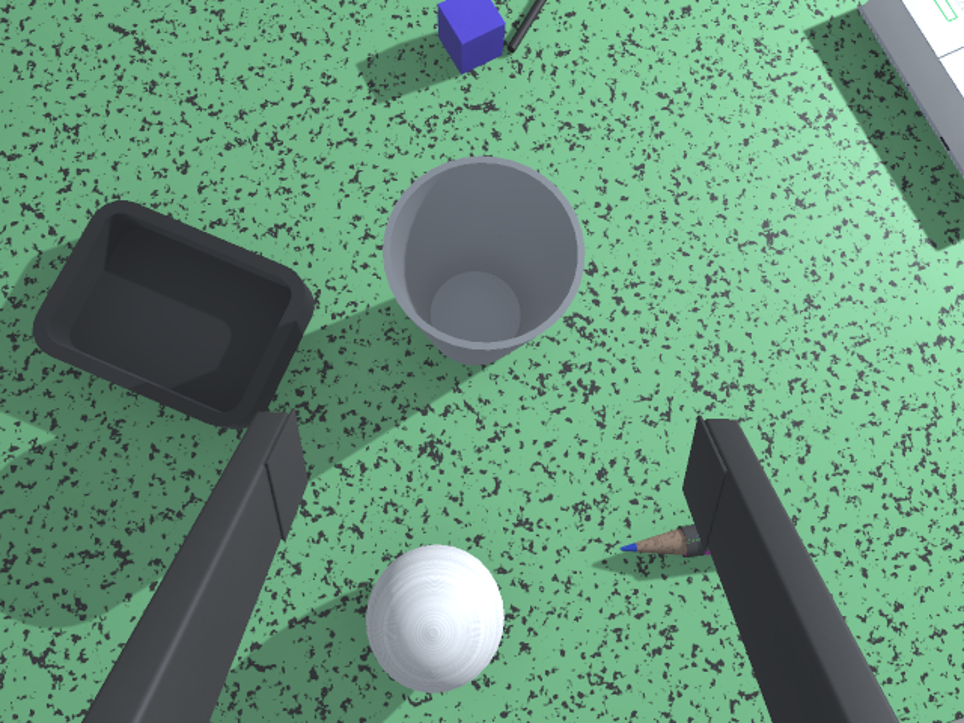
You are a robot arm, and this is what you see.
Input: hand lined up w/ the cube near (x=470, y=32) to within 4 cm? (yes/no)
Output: No
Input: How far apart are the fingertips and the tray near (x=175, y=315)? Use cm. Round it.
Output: Distance is 29 cm.
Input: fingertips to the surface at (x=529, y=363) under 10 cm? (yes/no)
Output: No
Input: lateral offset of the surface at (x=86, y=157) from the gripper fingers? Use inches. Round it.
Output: 10 in to the left or so.
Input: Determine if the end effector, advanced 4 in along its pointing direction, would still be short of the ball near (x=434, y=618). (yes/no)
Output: No
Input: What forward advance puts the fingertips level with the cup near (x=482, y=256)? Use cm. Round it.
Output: 23 cm in the pointing direction.
